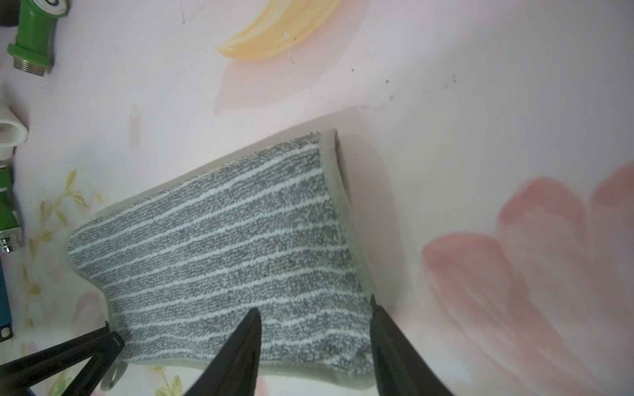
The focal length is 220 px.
From where the picture was taken, the surface at (x=435, y=371) is about 0.118 m away.
The depth of the surface at (x=156, y=81) is 0.187 m.
A straight line from the surface at (x=435, y=371) to the surface at (x=486, y=378) would be 0.023 m long.
The range from the camera to the surface at (x=486, y=378) is 0.110 m.
From the lens, the surface at (x=510, y=107) is about 0.102 m away.
